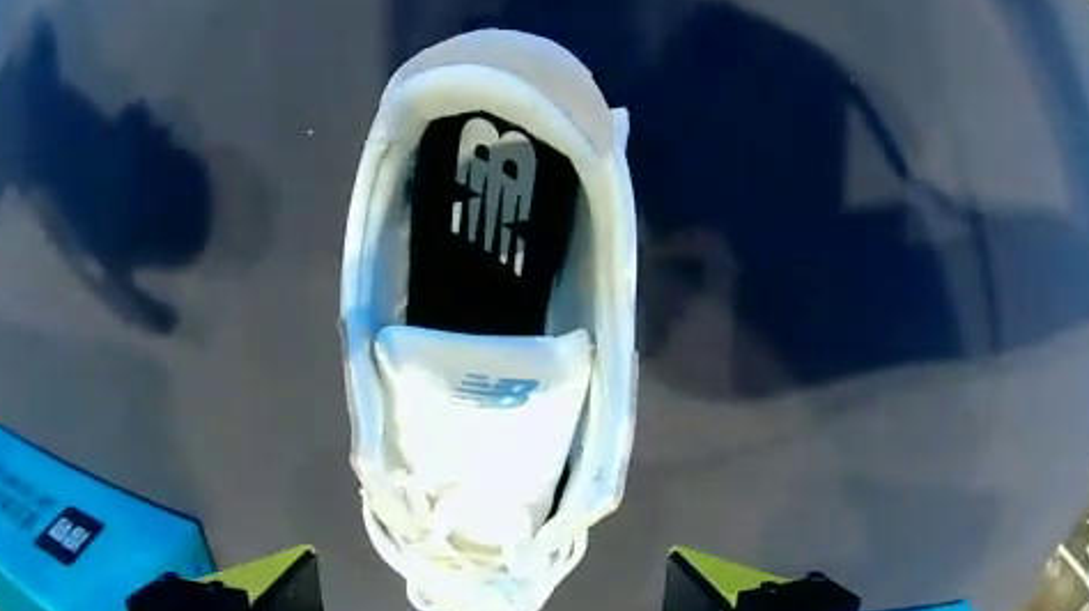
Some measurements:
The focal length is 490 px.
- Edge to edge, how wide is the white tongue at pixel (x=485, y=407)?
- Close to 58 millimetres.
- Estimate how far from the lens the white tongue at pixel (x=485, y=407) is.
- About 139 millimetres.
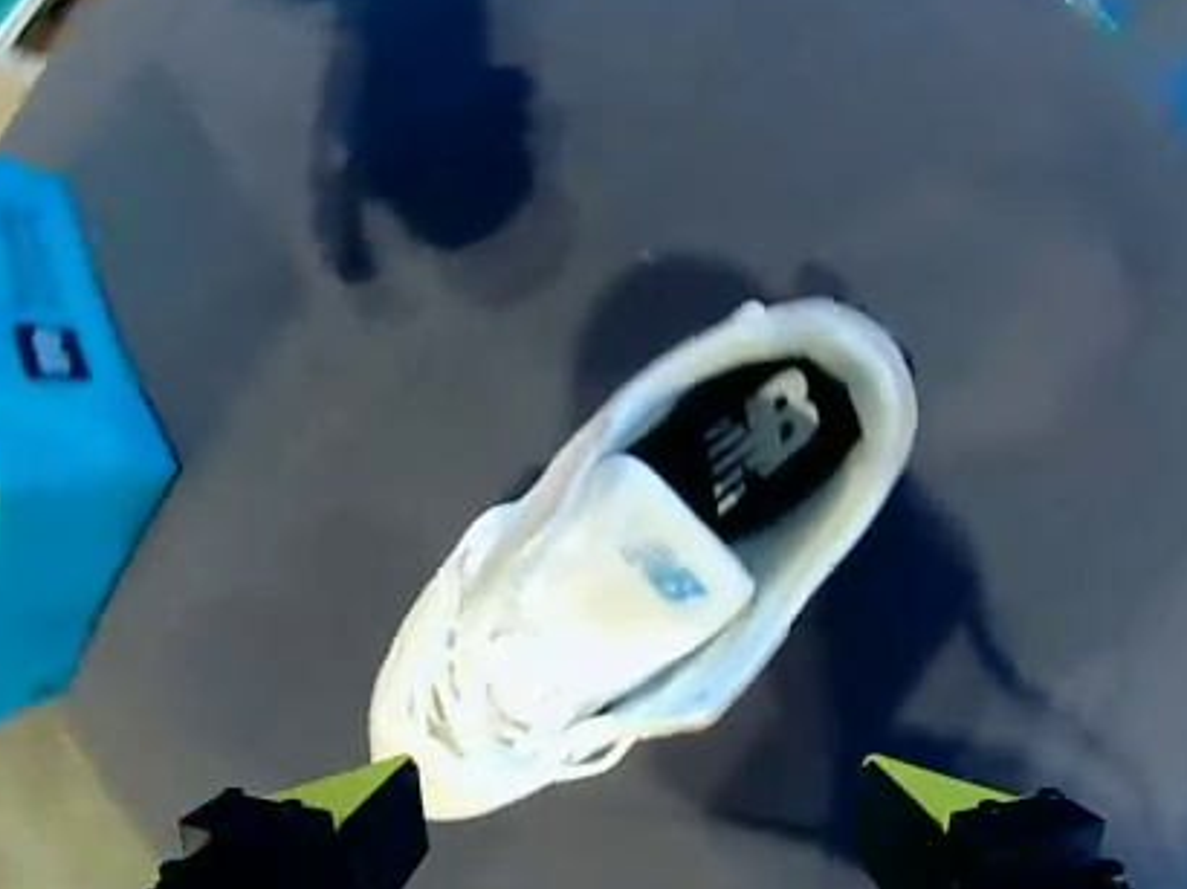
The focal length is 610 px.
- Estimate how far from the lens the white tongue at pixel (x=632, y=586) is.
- About 186 millimetres.
